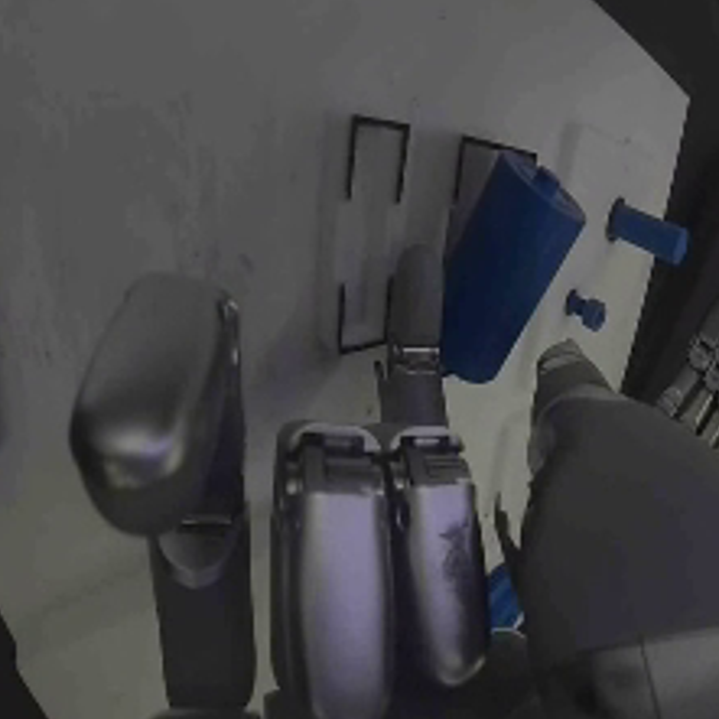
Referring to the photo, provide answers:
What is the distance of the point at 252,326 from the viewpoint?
5.13 inches

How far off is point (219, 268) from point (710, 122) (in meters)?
0.39

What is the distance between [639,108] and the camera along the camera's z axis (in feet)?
0.67

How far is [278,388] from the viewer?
142 millimetres

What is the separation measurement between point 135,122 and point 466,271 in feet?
0.33

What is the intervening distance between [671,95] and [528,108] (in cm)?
15.9

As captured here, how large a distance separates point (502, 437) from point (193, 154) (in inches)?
7.18

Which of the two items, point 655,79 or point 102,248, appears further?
point 655,79

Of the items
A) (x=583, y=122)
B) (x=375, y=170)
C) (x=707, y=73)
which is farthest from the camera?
(x=707, y=73)

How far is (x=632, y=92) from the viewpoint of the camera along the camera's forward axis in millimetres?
196

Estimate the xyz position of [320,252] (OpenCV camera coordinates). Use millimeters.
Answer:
(-12, -26, 135)

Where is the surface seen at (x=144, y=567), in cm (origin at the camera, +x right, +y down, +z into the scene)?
(-7.2, 5.1, 13.1)

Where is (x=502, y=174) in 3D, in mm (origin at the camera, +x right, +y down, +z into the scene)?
(42, -46, 125)

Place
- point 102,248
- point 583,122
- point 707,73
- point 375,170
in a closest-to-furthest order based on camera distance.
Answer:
point 102,248 → point 375,170 → point 583,122 → point 707,73

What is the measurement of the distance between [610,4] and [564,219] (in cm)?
13.2

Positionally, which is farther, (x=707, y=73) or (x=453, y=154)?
(x=707, y=73)

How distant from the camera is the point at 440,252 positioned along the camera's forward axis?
142mm

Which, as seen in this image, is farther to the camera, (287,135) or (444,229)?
(444,229)

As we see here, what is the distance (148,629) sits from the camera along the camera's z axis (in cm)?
13.5

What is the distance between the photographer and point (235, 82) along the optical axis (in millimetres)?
106

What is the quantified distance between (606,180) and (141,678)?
0.28 metres

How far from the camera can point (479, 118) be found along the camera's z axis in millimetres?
149

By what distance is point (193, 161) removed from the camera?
0.352 ft
